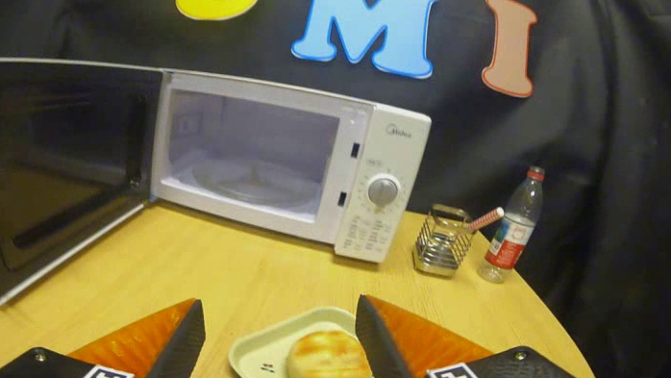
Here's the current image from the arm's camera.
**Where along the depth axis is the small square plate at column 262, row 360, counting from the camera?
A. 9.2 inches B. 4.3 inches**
A. 9.2 inches

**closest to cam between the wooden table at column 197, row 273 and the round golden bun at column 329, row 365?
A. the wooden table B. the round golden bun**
B. the round golden bun

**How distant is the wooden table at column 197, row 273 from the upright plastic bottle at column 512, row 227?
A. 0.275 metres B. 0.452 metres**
B. 0.452 metres

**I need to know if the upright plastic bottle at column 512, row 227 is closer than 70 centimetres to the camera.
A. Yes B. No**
A. Yes

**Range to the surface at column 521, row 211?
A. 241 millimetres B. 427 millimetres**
B. 427 millimetres

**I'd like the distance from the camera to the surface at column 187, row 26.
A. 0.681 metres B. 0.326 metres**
A. 0.681 metres

